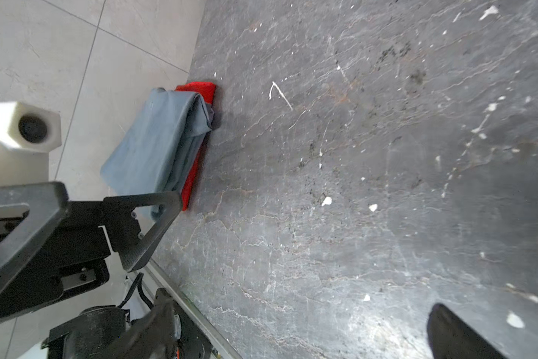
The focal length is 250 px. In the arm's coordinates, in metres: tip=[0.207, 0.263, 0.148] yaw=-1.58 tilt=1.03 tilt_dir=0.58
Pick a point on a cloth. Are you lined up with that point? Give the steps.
Cloth: pixel (149, 162)
Where the gripper would land if it went straight down: (423, 286)
Error right in the picture ≈ -0.407 m
Error up in the picture ≈ 0.170 m
Picture right, in the arm's axes = (cos(yaw), sin(yaw)) = (cos(-1.58), sin(-1.58)) = (-0.009, -1.000)
Picture up, in the arm's axes = (-sin(yaw), cos(yaw)) = (1.000, -0.009)
Move = error right × picture right + error up × picture up = -0.407 × (-0.009, -1.000) + 0.170 × (1.000, -0.009) = (0.174, 0.405) m
Goal = tip + move = (0.207, 0.263) + (0.174, 0.405) = (0.381, 0.668) m
Length of the move = √(0.174² + 0.405²) = 0.441 m
Lined up (within 0.02 m)? 0.441 ≥ 0.02, so no
